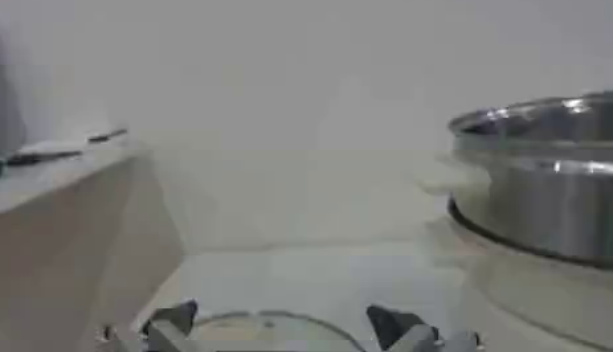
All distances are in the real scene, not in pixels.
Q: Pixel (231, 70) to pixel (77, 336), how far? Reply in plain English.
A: approx 618 mm
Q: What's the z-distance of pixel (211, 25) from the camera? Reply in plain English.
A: 691 mm.
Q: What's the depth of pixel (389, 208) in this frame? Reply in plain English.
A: Somewhere near 723 mm.
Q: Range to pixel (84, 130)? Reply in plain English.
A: That's 740 mm.
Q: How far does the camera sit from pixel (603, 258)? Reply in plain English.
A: About 267 mm.
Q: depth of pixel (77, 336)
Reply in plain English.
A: Looks like 829 mm.
